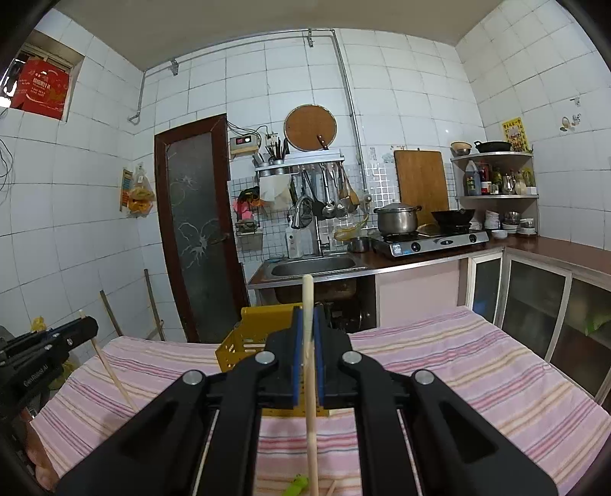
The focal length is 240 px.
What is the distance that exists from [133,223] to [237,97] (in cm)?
128.3

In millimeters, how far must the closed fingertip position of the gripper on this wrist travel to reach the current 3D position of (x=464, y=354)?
402

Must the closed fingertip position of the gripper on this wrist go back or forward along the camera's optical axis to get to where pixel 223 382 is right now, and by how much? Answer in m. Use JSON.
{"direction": "back", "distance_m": 0.060}

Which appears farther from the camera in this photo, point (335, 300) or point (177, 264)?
point (177, 264)

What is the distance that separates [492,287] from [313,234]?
124.1 centimetres

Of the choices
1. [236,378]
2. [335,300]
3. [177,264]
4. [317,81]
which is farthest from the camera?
[177,264]

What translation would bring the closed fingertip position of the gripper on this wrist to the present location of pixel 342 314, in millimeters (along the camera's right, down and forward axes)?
(235, 379, 1356)

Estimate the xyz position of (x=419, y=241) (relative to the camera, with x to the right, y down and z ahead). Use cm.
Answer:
(59.4, -4.8, 113.0)

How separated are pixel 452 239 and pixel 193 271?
178.0 cm

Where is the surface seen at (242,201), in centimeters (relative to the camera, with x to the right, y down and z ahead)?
(-42.4, -33.2, 151.3)

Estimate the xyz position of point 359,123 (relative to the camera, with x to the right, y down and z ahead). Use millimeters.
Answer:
(386, -921, 1493)

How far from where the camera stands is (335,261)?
4.358 ft

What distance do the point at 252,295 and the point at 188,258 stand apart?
0.577 m

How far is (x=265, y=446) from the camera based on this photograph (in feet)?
0.774

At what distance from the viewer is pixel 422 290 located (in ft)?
3.756

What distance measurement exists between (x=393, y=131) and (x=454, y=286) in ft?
3.835

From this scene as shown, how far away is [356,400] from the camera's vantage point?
0.062 metres

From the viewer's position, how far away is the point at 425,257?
1100 millimetres

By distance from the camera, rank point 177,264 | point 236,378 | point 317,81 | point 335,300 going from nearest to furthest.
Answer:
1. point 236,378
2. point 335,300
3. point 317,81
4. point 177,264

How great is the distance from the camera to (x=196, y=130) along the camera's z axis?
1480 millimetres

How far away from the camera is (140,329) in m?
1.409

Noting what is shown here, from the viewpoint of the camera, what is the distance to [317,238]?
1.524 meters

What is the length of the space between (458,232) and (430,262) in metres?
0.384

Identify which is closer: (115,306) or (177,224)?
(115,306)

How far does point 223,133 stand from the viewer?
4.868ft

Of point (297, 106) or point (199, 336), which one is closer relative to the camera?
point (297, 106)

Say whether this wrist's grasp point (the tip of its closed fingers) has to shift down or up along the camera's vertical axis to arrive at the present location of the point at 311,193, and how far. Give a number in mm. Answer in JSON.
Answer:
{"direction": "up", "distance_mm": 410}
